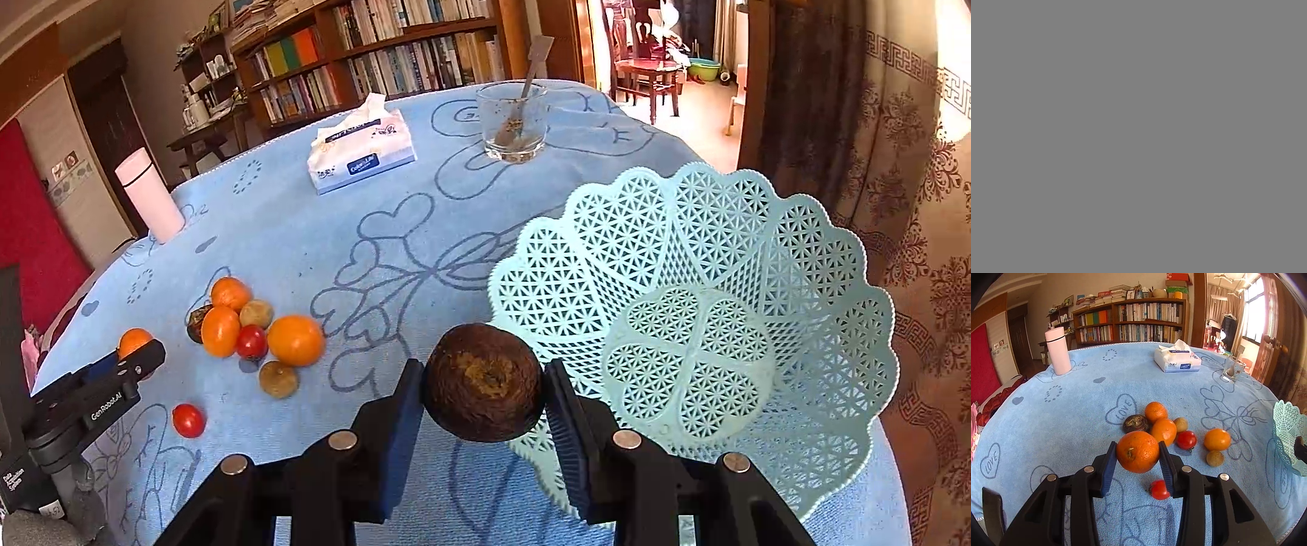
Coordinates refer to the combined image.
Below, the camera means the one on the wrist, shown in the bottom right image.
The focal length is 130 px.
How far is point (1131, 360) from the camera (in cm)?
39.3
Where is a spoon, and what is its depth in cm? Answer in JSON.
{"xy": [1232, 369], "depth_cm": 30.7}
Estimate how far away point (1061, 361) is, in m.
0.340
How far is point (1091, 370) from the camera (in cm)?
36.0
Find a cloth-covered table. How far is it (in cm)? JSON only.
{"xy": [1076, 420], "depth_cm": 21.8}
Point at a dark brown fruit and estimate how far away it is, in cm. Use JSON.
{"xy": [1136, 423], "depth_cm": 18.9}
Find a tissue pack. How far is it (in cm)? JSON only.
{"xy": [1178, 360], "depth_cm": 32.3}
